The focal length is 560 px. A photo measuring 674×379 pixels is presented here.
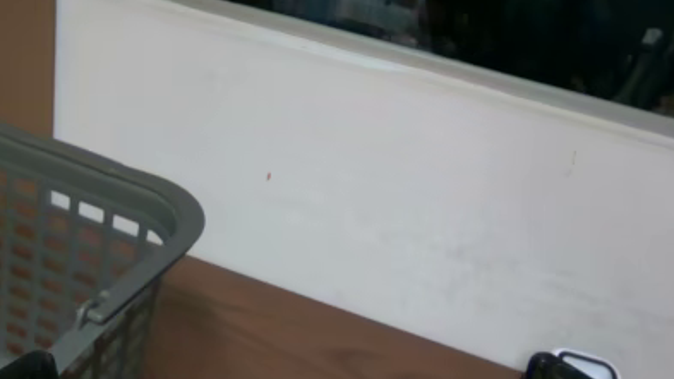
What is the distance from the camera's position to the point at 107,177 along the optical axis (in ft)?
1.451

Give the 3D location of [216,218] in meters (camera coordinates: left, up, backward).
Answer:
(0.178, -0.043, -0.805)

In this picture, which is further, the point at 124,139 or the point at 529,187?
the point at 124,139

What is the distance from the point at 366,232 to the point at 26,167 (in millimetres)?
437

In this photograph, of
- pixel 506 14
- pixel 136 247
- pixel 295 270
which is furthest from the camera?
pixel 295 270

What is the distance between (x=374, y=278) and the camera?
0.788 metres

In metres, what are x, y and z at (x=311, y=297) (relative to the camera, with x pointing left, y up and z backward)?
(0.040, -0.159, -0.824)

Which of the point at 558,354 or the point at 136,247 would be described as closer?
the point at 136,247

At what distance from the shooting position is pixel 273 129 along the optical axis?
28.62 inches

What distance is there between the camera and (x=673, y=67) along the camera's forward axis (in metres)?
0.647

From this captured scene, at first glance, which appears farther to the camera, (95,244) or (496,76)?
(496,76)

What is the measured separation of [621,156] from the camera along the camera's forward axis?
65.6 centimetres

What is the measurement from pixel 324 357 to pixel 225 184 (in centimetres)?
27.1

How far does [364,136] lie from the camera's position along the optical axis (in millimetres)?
706

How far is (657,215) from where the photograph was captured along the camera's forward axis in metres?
0.674

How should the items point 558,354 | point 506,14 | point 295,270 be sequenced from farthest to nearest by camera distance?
point 295,270, point 558,354, point 506,14

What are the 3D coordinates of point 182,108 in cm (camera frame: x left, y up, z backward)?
(21.1, 11.0, -74.2)

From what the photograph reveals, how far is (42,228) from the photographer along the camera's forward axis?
0.479 m

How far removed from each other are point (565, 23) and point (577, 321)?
375 millimetres

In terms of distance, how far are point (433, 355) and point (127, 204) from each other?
1.639 ft

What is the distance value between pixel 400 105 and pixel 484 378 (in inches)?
15.08

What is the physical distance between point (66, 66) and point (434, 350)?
65.2cm

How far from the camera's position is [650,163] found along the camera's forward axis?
2.140 ft
